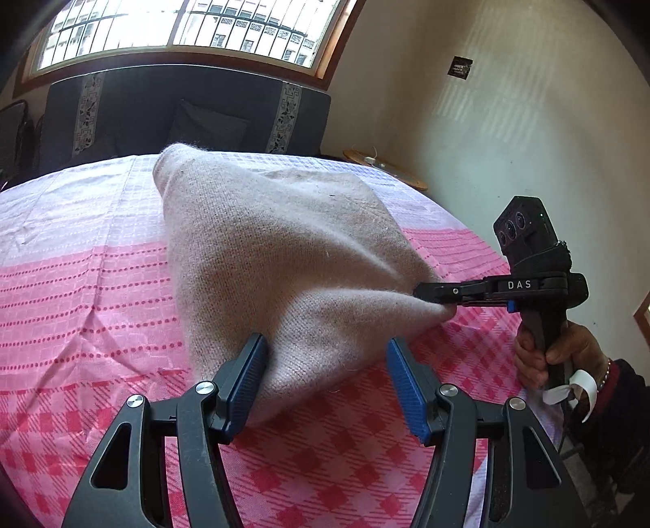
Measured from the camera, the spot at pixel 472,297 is 0.188 m away.
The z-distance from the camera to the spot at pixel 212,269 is 0.119 m.
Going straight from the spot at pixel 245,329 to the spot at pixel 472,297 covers 0.180 m.
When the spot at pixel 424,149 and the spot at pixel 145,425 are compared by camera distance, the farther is the spot at pixel 424,149.
